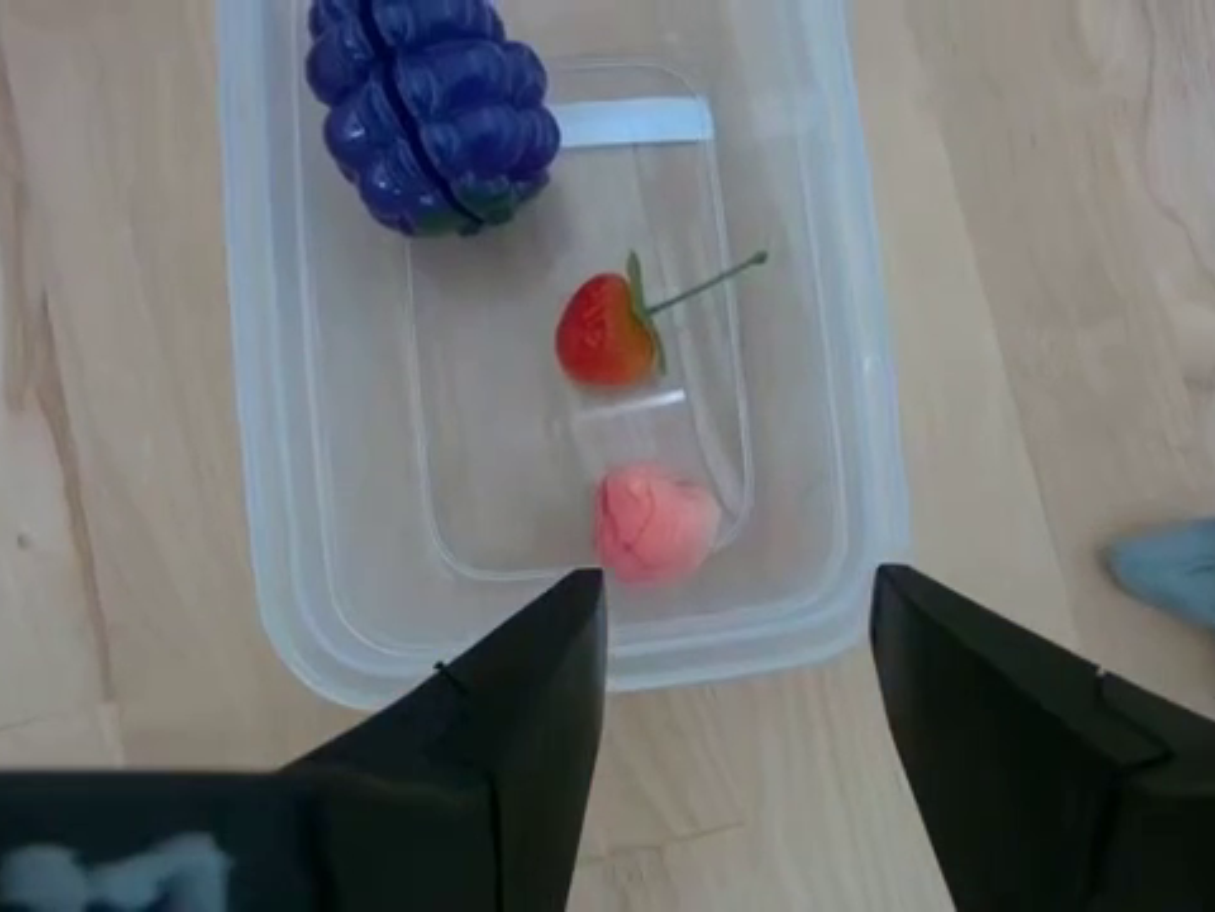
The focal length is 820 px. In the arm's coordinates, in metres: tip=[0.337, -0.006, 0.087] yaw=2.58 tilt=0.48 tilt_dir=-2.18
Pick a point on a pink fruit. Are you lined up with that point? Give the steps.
Pink fruit: at (656, 523)
Going straight down, the gripper lands at: (693, 582)
Error right in the picture ≈ -0.010 m
Error up in the picture ≈ 0.014 m
Picture right, in the arm's axes = (cos(yaw), sin(yaw)) = (cos(2.58), sin(2.58)) = (-0.846, 0.533)
Picture up, in the arm's axes = (-sin(yaw), cos(yaw)) = (-0.533, -0.846)
Move = error right × picture right + error up × picture up = -0.010 × (-0.846, 0.533) + 0.014 × (-0.533, -0.846) = (0.001, -0.017) m
New position = tip + move = (0.337, -0.006) + (0.001, -0.017) = (0.338, -0.023) m
Length of the move = √(0.001² + (-0.017)²) = 0.017 m
Lined up (within 0.02 m)? 0.017 < 0.02, so yes
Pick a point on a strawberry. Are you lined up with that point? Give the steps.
Strawberry: at (603, 330)
Going straight down, the gripper lands at: (693, 582)
Error right in the picture ≈ -0.022 m
Error up in the picture ≈ 0.057 m
Picture right, in the arm's axes = (cos(yaw), sin(yaw)) = (cos(2.58), sin(2.58)) = (-0.846, 0.533)
Picture up, in the arm's axes = (-sin(yaw), cos(yaw)) = (-0.533, -0.846)
Move = error right × picture right + error up × picture up = -0.022 × (-0.846, 0.533) + 0.057 × (-0.533, -0.846) = (-0.012, -0.060) m
New position = tip + move = (0.337, -0.006) + (-0.012, -0.060) = (0.325, -0.066) m
Length of the move = √((-0.012)² + (-0.060)²) = 0.061 m
Lined up (within 0.02 m)? 0.061 ≥ 0.02, so no
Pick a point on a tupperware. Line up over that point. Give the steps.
Tupperware: at (327, 632)
Going straight down, the gripper lands at: (693, 582)
Error right in the picture ≈ -0.088 m
Error up in the picture ≈ -0.012 m
Picture right, in the arm's axes = (cos(yaw), sin(yaw)) = (cos(2.58), sin(2.58)) = (-0.846, 0.533)
Picture up, in the arm's axes = (-sin(yaw), cos(yaw)) = (-0.533, -0.846)
Move = error right × picture right + error up × picture up = -0.088 × (-0.846, 0.533) + (-0.012) × (-0.533, -0.846) = (0.081, -0.037) m
New position = tip + move = (0.337, -0.006) + (0.081, -0.037) = (0.418, -0.043) m
Length of the move = √(0.081² + (-0.037)²) = 0.089 m
Already lined up (within 0.02 m)? 0.089 ≥ 0.02, so no
